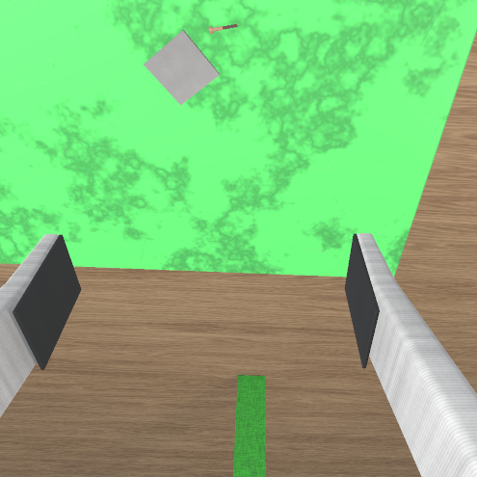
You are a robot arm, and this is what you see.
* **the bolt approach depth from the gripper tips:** 29 cm.
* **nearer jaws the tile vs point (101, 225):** The tile.
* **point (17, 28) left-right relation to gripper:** Left.
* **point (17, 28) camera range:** 36 cm.
